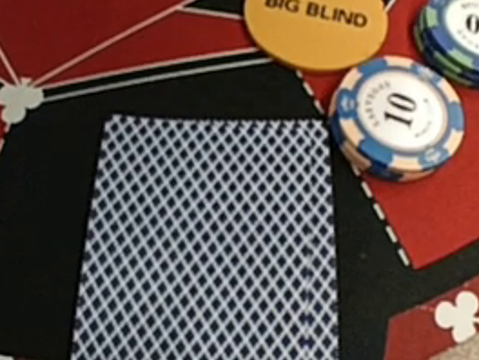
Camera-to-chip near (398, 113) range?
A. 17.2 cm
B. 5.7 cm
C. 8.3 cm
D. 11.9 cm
A

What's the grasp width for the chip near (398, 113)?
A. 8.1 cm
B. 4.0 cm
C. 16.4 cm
B

